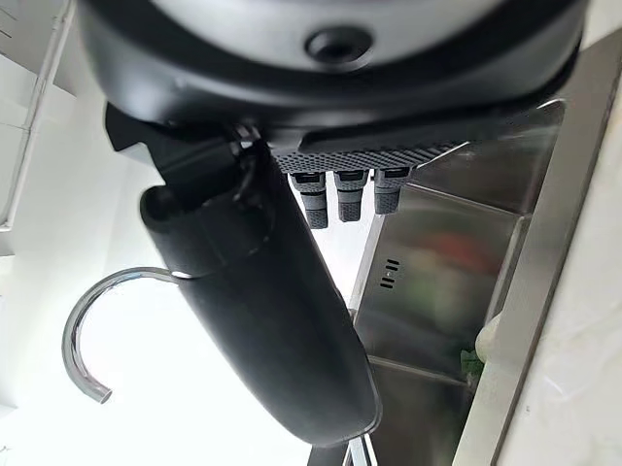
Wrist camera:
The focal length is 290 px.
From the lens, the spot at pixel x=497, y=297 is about 46 centimeters away.
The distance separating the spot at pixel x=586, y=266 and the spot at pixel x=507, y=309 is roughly 3 centimeters.
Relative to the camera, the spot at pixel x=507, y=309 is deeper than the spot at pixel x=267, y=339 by 6 centimeters.
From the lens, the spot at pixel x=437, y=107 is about 5 centimeters away.
